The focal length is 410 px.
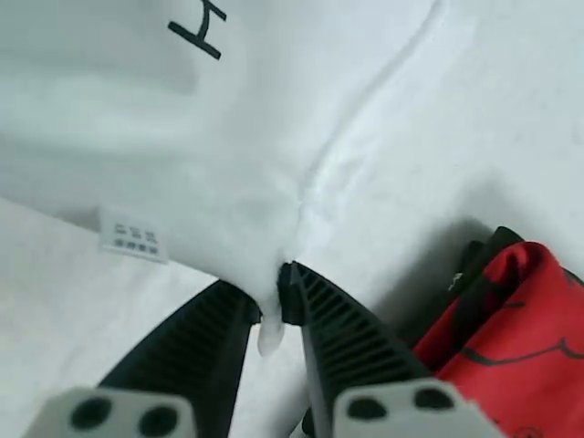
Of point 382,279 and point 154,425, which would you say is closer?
point 154,425

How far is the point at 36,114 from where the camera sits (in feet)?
0.467

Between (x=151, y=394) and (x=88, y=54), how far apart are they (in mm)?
120

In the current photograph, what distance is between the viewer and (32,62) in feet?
0.459

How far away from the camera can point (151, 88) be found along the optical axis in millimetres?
149

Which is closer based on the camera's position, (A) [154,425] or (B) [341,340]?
(A) [154,425]

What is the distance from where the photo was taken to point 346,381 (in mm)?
85

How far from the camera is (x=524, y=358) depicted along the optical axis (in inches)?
6.34

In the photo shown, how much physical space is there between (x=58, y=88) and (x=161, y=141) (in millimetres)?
37

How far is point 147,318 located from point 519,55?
0.641ft

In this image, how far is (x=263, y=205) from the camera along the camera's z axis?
163 mm

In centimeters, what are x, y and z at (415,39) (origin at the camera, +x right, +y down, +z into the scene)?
(4.7, -7.3, 16.8)

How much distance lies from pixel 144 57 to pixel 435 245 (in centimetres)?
14.7

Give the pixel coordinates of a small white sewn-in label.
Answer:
(132, 235)

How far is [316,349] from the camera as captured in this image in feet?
0.310

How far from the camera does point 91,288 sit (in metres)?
0.166

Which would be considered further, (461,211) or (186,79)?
(461,211)

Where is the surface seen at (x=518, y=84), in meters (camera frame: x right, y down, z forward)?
(0.096, -0.060, 0.183)
